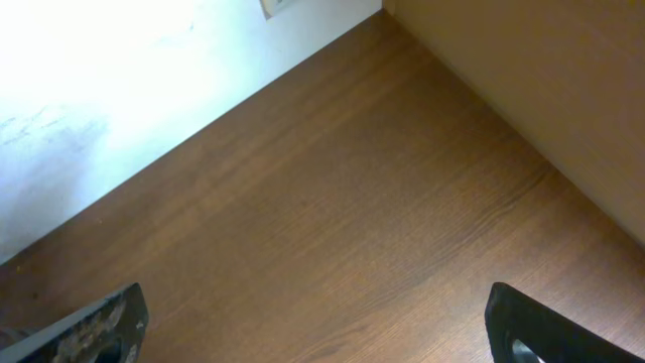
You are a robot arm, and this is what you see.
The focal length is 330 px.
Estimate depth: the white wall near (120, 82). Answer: 41.6 cm
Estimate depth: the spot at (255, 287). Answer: 48.4 cm
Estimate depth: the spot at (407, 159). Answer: 52.4 cm
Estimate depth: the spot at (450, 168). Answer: 51.2 cm
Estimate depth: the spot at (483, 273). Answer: 45.9 cm
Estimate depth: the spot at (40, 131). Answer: 40.1 cm
